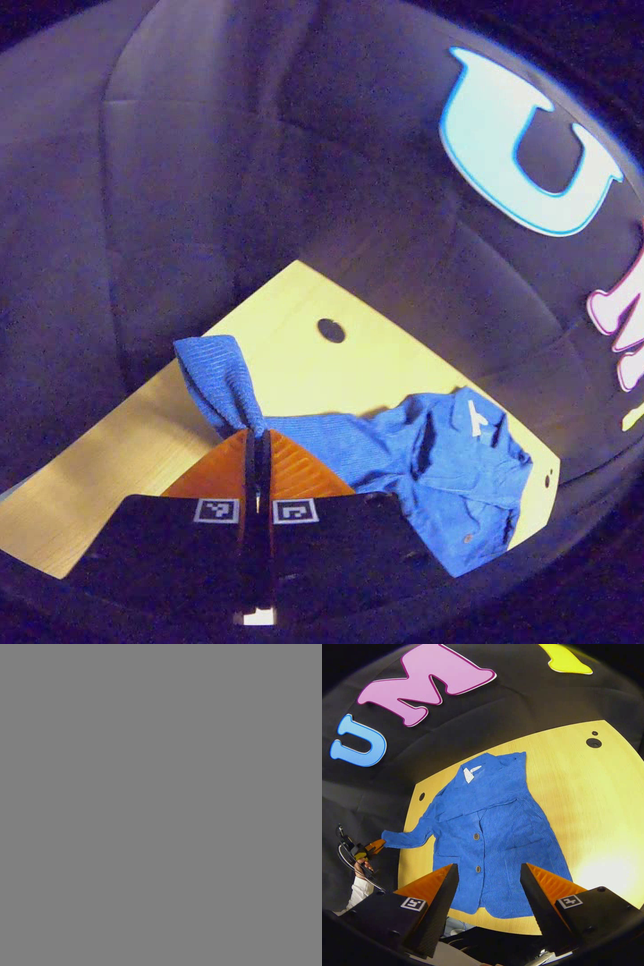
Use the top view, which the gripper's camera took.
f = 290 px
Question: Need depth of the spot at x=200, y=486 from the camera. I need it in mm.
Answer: 83 millimetres

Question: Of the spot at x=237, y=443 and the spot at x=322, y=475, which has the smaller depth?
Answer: The spot at x=322, y=475

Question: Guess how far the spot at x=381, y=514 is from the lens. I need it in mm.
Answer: 68 millimetres

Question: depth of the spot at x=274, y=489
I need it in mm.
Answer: 88 millimetres

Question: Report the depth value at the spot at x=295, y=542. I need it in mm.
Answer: 55 millimetres

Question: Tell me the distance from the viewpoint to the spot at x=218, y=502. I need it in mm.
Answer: 69 millimetres

